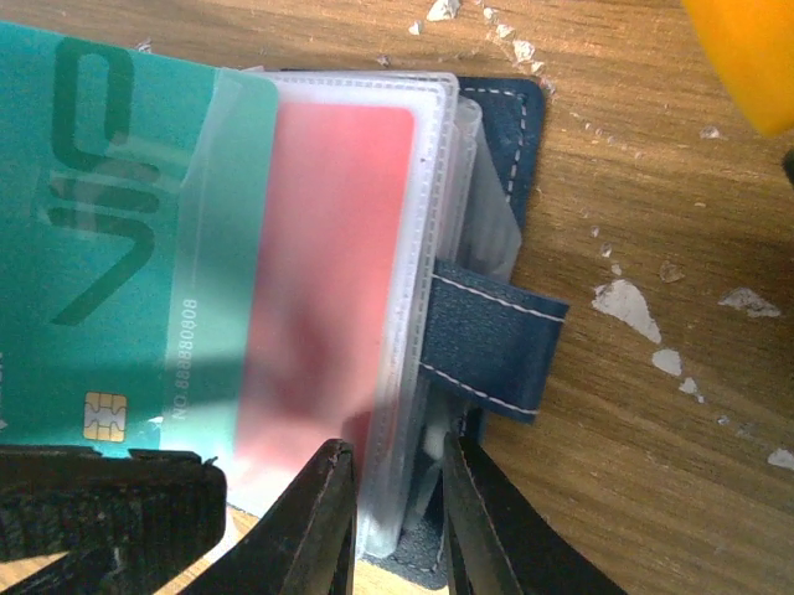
**In this wrist-camera shot, is the pink card to the right or the left of the card holder at (x=491, y=331)?**
left

**In the image, to move the card holder at (x=491, y=331) to the pink card, is the direction down or up?**
up

